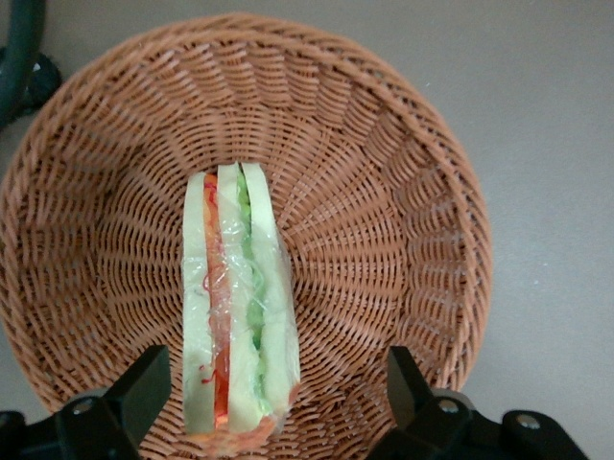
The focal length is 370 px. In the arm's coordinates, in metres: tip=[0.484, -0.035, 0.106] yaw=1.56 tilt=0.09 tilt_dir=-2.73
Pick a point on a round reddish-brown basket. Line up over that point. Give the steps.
Round reddish-brown basket: pixel (378, 201)
Going straight down, the gripper lands at: (282, 354)
Error right in the picture: about 0.056 m
Error up in the picture: about 0.067 m
Picture right, in the arm's axes = (cos(yaw), sin(yaw)) = (cos(1.56), sin(1.56)) = (0.011, 1.000)
Picture up, in the arm's axes = (-sin(yaw), cos(yaw)) = (-1.000, 0.011)
Move = error right * picture right + error up * picture up = 0.056 * (0.011, 1.000) + 0.067 * (-1.000, 0.011) = (-0.066, 0.057) m
Target = tip + move = (0.484, -0.035) + (-0.066, 0.057) = (0.418, 0.022) m
Distance to move = sqrt((-0.066)^2 + 0.057^2) = 0.087 m
Lined up before the move (within 0.02 m)? 0.087 >= 0.02, so no
